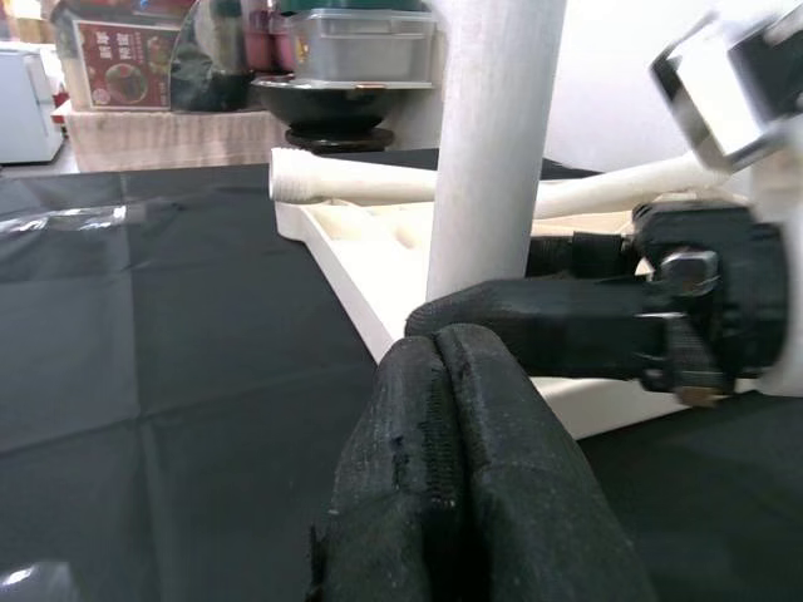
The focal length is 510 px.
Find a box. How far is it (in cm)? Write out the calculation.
Pixel: (366, 47)
Opposite edges: (292, 45), (430, 47)
Apparent span = sqrt((430 - 292)^2 + (47 - 45)^2) = 138 px
Real span ≈ 27.1 cm
Depth = focal length * real span / apparent span = 510 * 27.1 / 138 = 100.2 cm
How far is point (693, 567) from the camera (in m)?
0.184
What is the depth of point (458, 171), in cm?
16.0
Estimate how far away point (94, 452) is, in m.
0.220
